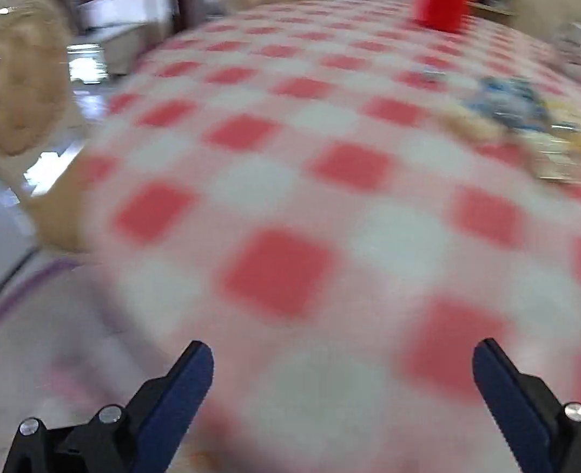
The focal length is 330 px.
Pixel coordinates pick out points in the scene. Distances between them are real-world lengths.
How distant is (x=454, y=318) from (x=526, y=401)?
0.104 m

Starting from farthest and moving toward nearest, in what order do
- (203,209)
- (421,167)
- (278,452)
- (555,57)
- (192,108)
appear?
(555,57)
(192,108)
(421,167)
(203,209)
(278,452)

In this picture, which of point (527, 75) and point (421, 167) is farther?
point (527, 75)

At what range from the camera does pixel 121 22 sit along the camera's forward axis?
96.74 inches

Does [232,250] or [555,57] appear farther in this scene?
[555,57]

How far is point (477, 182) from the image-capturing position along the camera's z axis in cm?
24.0

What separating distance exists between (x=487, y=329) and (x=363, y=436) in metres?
0.092

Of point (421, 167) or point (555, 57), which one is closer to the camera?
point (421, 167)

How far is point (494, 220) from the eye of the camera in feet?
0.692

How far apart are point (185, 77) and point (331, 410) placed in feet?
1.417

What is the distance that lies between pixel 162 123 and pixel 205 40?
0.335 meters

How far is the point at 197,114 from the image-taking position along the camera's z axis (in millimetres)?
326

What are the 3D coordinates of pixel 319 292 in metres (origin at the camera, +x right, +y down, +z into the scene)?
(0.016, 0.030, 0.181)

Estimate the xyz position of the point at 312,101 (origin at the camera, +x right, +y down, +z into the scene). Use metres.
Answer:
(0.020, -0.143, 0.332)

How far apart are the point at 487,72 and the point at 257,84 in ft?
1.233

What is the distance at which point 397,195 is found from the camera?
0.230 meters

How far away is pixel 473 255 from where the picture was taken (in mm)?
191

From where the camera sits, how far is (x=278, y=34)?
20.93 inches

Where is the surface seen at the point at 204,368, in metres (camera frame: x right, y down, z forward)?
(-0.032, 0.047, 0.112)

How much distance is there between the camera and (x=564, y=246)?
19.1 cm

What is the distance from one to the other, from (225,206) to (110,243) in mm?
88

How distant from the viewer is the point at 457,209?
0.219m

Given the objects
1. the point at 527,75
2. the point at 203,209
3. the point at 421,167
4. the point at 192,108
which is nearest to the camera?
the point at 203,209
